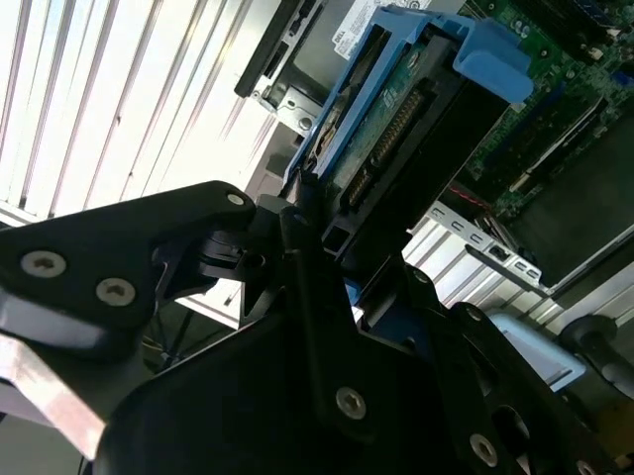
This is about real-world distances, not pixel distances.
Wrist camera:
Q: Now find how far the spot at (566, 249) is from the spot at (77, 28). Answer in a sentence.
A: The segment joining the spot at (77, 28) and the spot at (566, 249) has a length of 56.2 cm.
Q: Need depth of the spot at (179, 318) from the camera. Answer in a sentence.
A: The spot at (179, 318) lies at roughly 164.7 cm from the camera.
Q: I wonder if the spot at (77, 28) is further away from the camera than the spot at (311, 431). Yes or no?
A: Yes.
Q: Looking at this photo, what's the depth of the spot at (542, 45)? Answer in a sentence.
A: The spot at (542, 45) sits 39.6 cm from the camera.
